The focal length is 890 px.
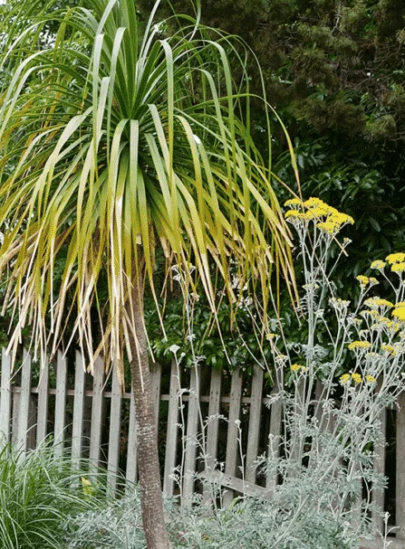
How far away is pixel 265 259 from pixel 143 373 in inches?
29.3

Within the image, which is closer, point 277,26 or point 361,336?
point 361,336

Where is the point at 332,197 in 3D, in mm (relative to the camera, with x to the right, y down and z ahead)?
(928, -551, 6525)

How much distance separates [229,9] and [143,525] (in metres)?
3.00

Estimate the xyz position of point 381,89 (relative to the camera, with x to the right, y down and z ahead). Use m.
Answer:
(1.02, -1.06, 5.22)

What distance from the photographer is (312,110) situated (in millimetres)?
5253

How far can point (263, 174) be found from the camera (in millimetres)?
2935

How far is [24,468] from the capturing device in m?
4.27

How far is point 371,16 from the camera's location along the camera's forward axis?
5261 millimetres

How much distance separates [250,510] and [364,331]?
2.76 feet

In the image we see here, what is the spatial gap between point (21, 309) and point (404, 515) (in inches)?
172

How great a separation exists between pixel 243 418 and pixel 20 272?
438cm

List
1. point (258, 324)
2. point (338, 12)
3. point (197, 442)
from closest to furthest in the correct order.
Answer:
point (197, 442), point (338, 12), point (258, 324)

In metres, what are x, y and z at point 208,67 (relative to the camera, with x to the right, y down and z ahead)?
(0.03, -1.04, 4.56)

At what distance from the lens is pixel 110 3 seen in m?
2.72

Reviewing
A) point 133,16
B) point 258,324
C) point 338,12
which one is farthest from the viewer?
point 258,324

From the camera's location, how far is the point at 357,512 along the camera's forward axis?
11.9 feet

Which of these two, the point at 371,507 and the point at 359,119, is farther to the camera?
the point at 359,119

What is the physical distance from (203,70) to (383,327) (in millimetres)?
1246

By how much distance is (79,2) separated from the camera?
320 cm

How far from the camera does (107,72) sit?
10.2ft

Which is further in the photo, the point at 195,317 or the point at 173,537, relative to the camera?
the point at 195,317

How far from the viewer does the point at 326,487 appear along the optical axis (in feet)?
11.0
